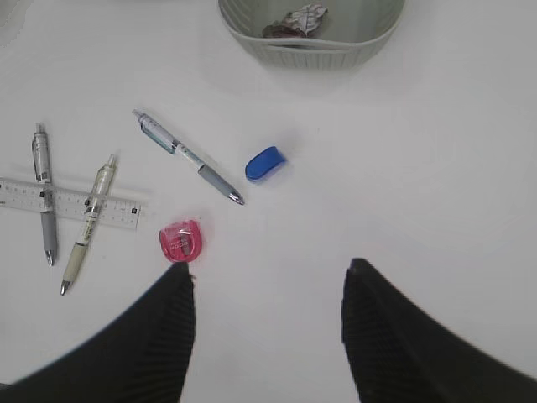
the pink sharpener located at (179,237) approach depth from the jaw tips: 248 mm
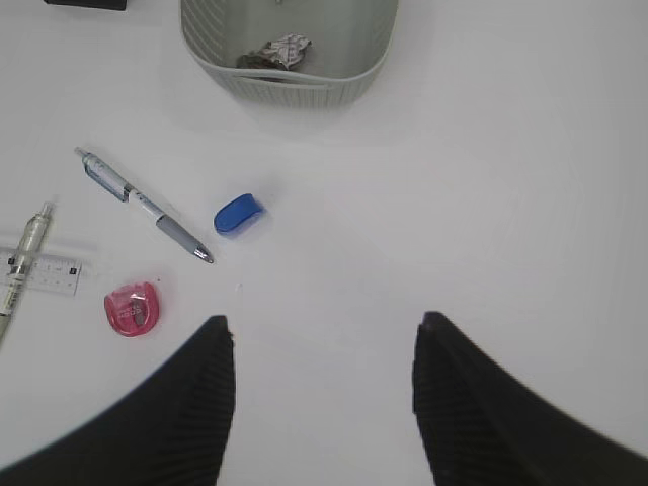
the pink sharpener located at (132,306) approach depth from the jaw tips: 237 mm
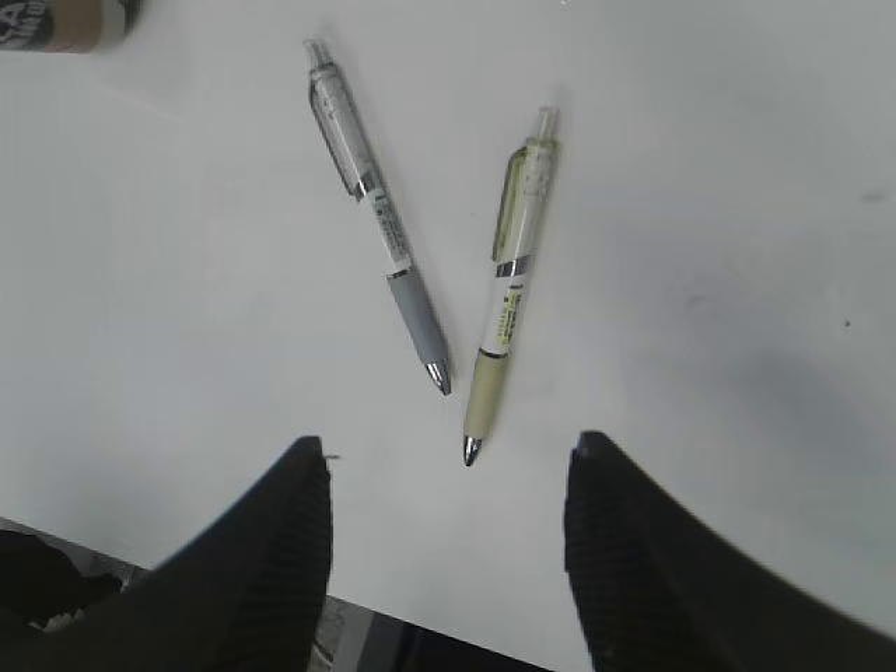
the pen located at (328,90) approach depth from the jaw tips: 175 mm
